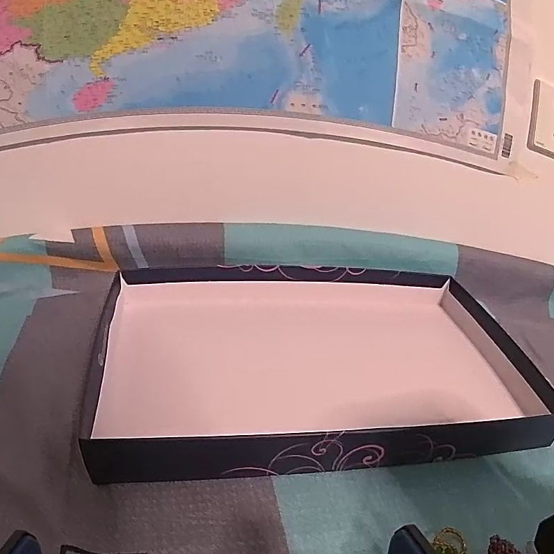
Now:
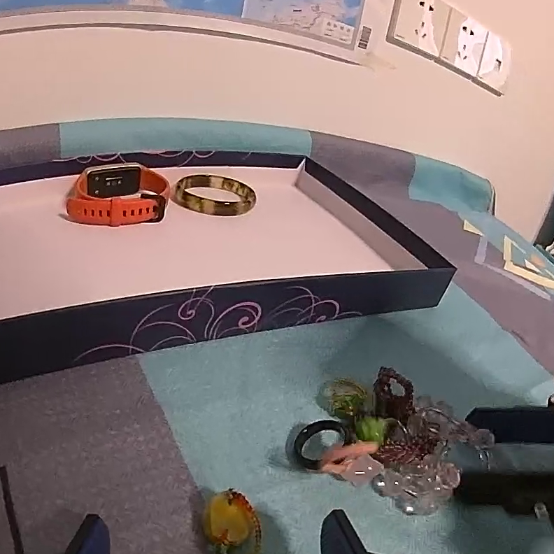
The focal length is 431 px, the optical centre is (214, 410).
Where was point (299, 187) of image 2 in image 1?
[443, 307]
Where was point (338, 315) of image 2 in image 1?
[454, 457]
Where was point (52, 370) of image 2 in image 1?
[199, 479]
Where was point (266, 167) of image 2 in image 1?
[413, 286]
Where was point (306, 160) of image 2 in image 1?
[450, 280]
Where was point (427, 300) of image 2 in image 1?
[541, 441]
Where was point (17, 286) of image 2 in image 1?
[177, 392]
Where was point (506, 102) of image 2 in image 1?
out of view
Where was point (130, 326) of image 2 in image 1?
[269, 456]
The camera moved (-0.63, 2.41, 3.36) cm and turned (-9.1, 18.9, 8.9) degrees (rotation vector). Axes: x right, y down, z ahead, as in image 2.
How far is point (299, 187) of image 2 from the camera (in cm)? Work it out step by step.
Same point in image 1: (443, 307)
Lens distortion: too large to triangulate
Depth by eye ~ 34.5 cm
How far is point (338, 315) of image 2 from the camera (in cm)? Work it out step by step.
Same point in image 1: (454, 457)
Lens distortion: too large to triangulate
Depth by eye ~ 21.9 cm
